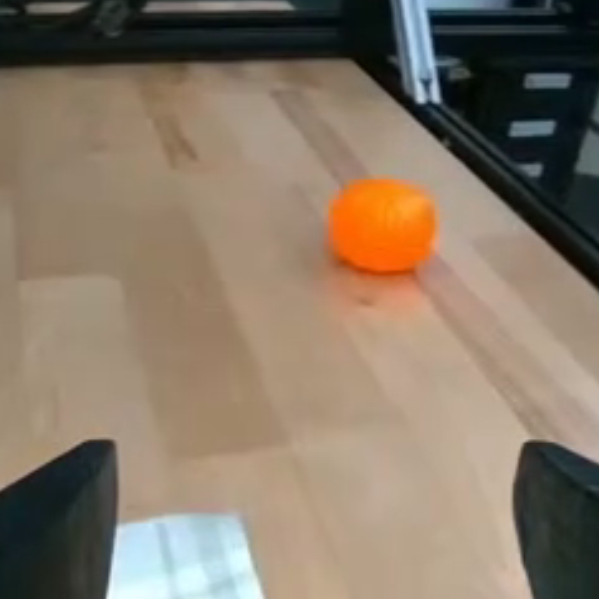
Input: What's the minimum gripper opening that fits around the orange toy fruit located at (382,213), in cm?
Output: 5.1
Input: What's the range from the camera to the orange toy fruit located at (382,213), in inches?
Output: 15.5
